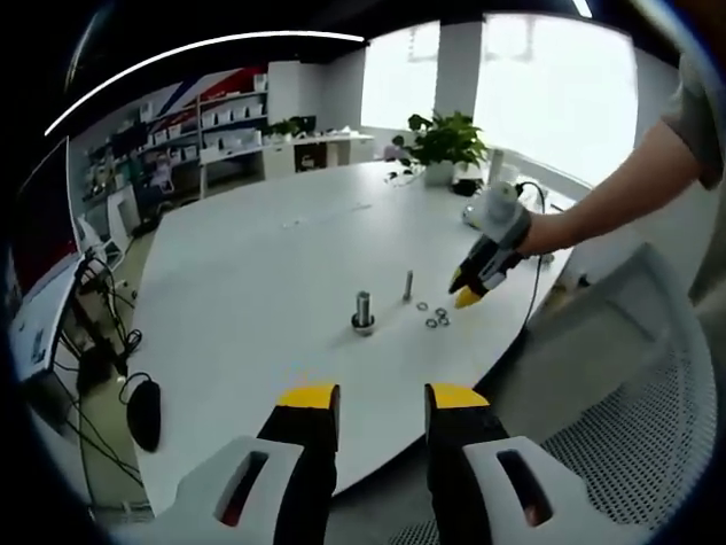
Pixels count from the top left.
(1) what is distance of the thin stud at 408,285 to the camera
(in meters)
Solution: About 0.406 m.
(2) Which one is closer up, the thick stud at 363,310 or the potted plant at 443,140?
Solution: The thick stud, by the look of it.
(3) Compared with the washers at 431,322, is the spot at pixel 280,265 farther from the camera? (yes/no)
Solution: yes
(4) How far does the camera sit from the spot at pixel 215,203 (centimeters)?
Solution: It's about 89.3 cm away.
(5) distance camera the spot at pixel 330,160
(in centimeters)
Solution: The camera is 366.3 cm from the spot at pixel 330,160.
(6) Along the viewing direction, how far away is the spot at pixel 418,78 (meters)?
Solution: Approximately 2.739 m.
